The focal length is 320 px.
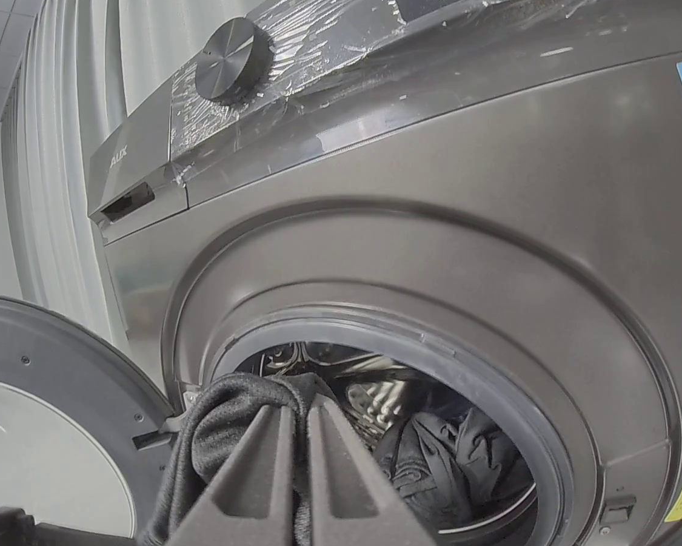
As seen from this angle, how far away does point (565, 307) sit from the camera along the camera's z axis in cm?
14.3

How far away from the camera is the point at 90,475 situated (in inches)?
9.65

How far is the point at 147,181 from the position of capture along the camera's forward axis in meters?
0.24

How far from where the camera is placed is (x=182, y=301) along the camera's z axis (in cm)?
28.0

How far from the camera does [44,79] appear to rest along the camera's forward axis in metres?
1.10

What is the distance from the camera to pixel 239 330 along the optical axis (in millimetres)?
251

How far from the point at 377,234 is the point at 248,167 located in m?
0.10

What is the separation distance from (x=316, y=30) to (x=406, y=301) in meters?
0.17

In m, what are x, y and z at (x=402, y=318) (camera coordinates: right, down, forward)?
(0.036, 0.027, 0.186)

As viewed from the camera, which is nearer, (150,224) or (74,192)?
(150,224)

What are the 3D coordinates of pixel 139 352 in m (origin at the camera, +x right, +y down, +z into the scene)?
(-0.258, 0.111, 0.357)

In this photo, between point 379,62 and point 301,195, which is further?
point 301,195

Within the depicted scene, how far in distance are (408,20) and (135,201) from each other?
0.955ft

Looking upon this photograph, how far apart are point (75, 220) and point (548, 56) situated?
1590mm

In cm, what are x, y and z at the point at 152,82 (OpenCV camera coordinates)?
(-67.0, -68.2, 87.4)

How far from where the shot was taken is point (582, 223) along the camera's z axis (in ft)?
0.42

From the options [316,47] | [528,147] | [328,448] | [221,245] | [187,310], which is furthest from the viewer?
[187,310]

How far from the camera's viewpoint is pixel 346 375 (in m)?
0.58

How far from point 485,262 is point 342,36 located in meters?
0.14

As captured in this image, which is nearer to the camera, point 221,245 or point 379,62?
point 379,62

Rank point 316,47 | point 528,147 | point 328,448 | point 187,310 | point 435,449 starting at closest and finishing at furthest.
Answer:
point 328,448 → point 528,147 → point 316,47 → point 187,310 → point 435,449

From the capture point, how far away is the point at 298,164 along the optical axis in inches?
7.10

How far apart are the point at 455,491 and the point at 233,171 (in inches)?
16.29
